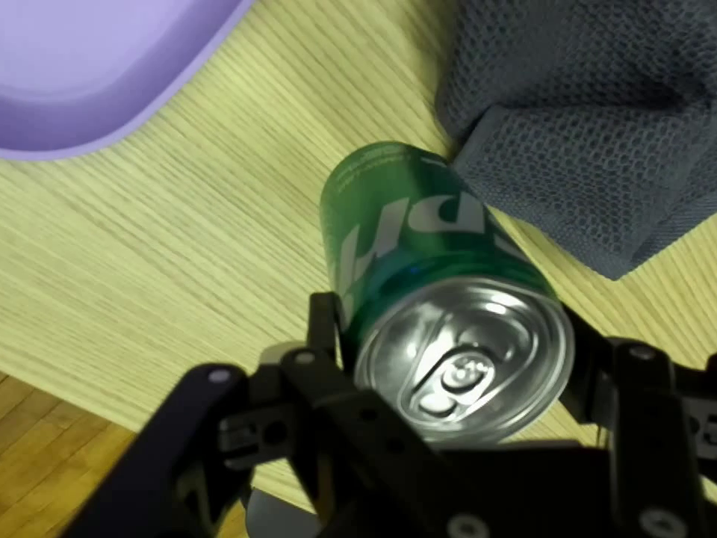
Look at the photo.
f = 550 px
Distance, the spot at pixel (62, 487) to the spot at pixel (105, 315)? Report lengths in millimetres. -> 1330 mm
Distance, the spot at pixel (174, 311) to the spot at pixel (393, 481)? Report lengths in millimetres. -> 239 mm
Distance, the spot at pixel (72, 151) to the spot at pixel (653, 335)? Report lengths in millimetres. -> 400 mm
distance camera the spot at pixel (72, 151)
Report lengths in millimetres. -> 209 mm
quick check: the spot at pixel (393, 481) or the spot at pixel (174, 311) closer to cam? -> The spot at pixel (393, 481)
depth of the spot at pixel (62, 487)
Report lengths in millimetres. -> 1343 mm
